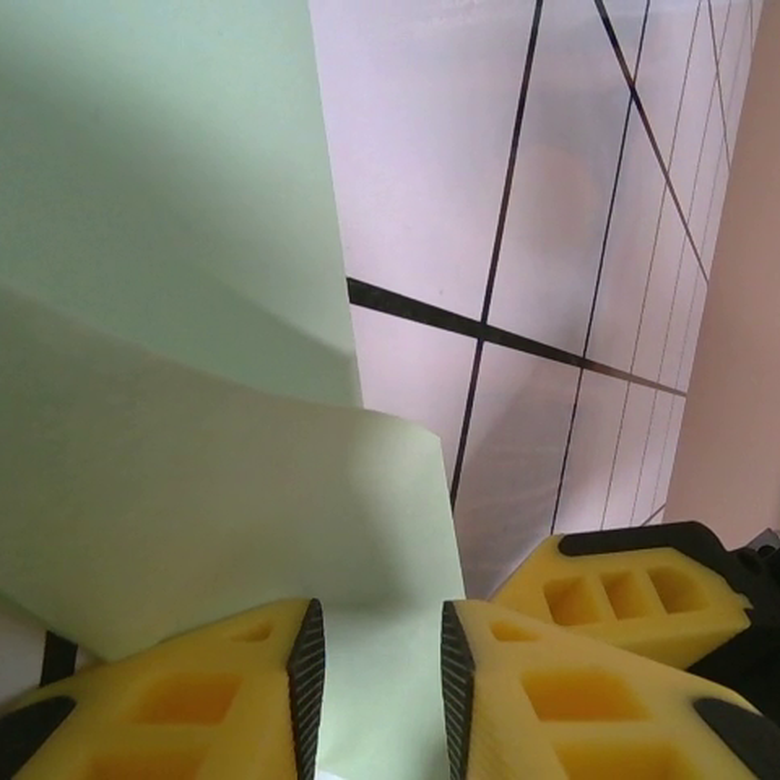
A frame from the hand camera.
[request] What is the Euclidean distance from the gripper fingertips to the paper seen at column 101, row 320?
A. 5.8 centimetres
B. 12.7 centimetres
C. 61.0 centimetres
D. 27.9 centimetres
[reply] A
